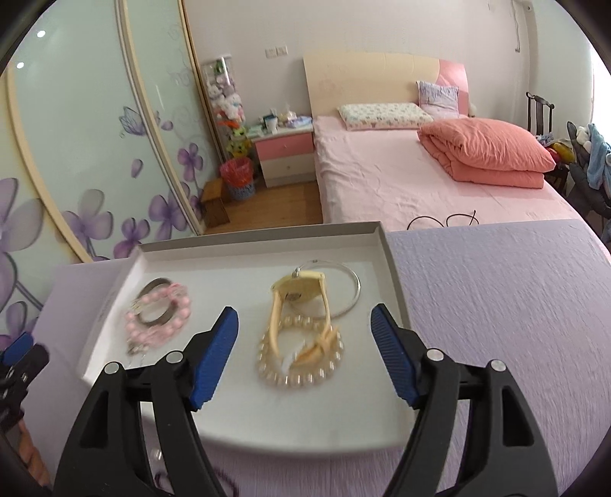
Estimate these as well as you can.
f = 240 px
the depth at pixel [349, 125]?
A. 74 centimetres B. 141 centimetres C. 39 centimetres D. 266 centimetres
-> B. 141 centimetres
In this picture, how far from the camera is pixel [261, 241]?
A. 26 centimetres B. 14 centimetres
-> A. 26 centimetres
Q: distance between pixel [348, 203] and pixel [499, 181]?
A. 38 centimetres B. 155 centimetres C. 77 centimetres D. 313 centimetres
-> C. 77 centimetres
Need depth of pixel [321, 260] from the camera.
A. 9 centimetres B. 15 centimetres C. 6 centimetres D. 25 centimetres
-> D. 25 centimetres
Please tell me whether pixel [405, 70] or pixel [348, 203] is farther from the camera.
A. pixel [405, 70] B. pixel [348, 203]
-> A. pixel [405, 70]
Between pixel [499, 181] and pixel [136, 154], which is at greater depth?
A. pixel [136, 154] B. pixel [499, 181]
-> A. pixel [136, 154]
